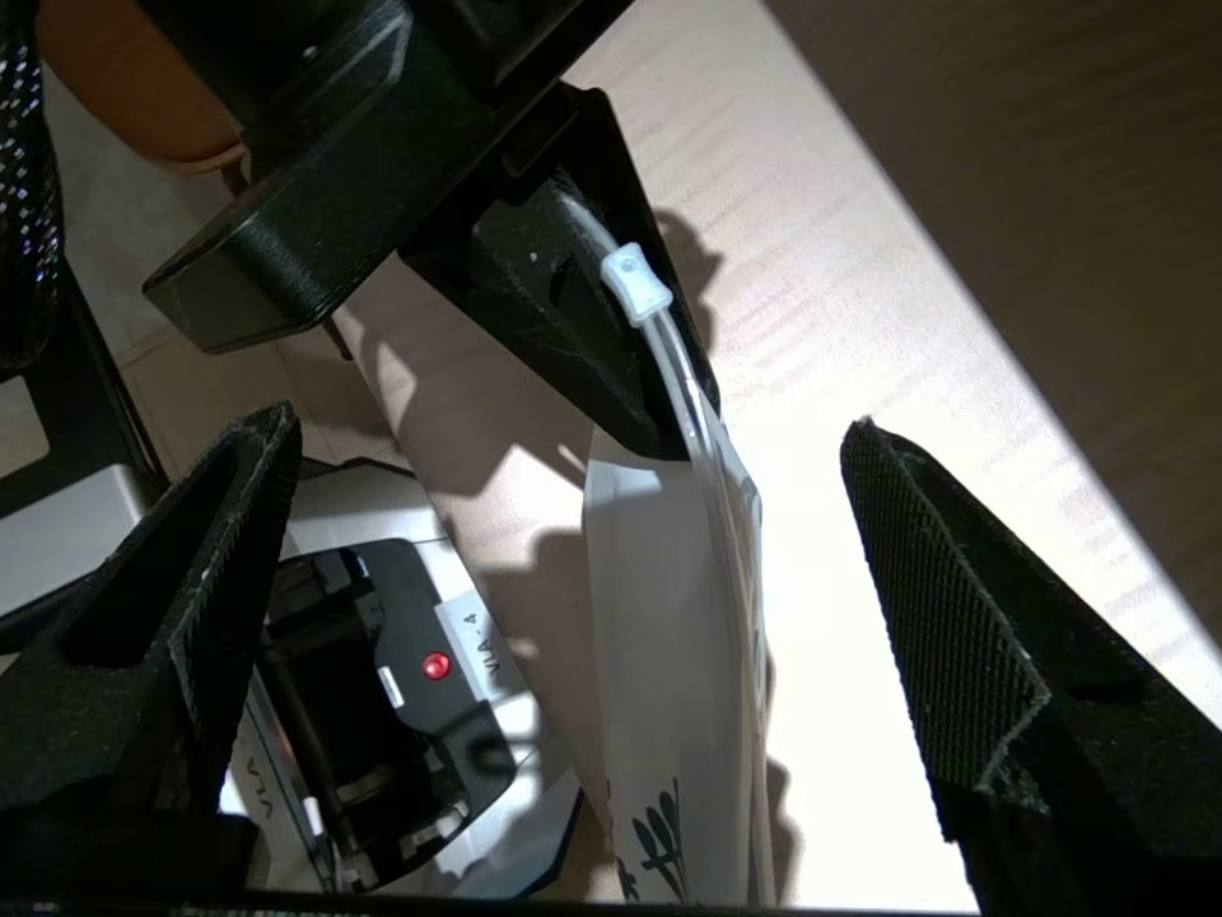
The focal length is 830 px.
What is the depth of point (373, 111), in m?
0.109
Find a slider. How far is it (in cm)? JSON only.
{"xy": [634, 283], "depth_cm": 15.0}
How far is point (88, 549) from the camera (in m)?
0.458
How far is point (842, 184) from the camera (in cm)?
31.8
